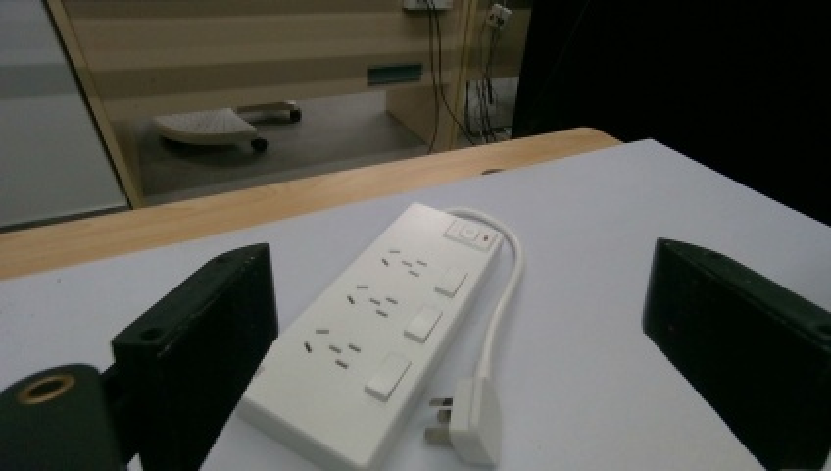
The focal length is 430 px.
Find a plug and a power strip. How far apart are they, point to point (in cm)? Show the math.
Plug: pixel (469, 430), depth ≈ 20.5 cm
Power strip: pixel (336, 387), depth ≈ 22.9 cm
Gap in the image plane ≈ 7.0 cm
Depth gap = 22.9 - 20.5 = 2.4 cm
Distance = sqrt(gap in the image plane^2 + depth gap^2) = sqrt(7.0^2 + 2.4^2) = 7.4 cm
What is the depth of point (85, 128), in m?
1.128
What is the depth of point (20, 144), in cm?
107.4
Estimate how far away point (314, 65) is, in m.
1.349
